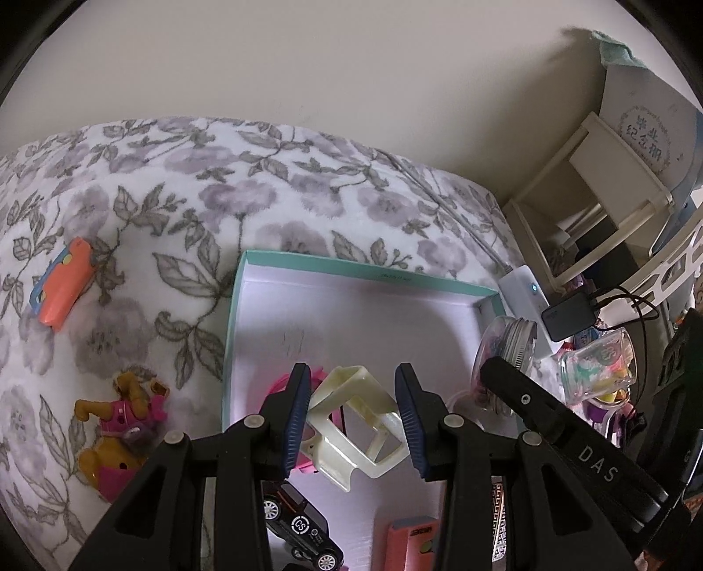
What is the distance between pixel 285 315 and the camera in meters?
0.180

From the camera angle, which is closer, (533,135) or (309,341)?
(309,341)

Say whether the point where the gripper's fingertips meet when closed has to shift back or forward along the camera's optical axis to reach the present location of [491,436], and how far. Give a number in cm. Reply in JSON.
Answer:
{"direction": "back", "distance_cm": 5.7}

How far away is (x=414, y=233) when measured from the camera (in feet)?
0.899

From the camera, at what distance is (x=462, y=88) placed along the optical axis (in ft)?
0.883

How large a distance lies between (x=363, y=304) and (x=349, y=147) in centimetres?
22.9

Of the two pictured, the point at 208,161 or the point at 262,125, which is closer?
the point at 208,161

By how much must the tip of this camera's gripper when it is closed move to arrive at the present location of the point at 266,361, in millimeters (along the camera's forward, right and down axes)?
(31, -53, 3)

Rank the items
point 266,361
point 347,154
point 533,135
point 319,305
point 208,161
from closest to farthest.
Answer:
point 266,361, point 319,305, point 208,161, point 347,154, point 533,135

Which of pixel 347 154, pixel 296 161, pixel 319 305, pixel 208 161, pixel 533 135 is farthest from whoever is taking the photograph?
pixel 533 135

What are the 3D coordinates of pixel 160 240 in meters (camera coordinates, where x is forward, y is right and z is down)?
(0.168, -0.148, -0.048)

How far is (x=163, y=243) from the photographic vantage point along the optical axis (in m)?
0.169

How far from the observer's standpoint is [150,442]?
0.363ft

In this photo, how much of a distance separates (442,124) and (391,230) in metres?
0.223

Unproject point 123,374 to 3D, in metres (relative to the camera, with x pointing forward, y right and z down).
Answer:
(0.107, -0.127, 0.041)

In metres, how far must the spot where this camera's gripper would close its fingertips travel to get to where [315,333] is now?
0.058

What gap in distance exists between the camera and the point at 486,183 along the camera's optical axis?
425 millimetres

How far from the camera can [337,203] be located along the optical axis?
25.1 cm

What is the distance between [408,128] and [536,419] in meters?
0.384

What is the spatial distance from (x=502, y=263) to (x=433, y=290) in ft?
0.546

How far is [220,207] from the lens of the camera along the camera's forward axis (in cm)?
20.1

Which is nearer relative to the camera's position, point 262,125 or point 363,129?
point 262,125

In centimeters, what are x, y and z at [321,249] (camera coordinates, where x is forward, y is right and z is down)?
(22.0, -2.4, -4.3)

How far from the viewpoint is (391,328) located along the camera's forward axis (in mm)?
206

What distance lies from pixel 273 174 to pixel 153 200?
0.399 feet

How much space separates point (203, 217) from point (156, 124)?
20.2cm

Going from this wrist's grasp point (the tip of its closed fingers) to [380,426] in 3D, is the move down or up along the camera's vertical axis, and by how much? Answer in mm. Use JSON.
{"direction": "down", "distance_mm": 27}
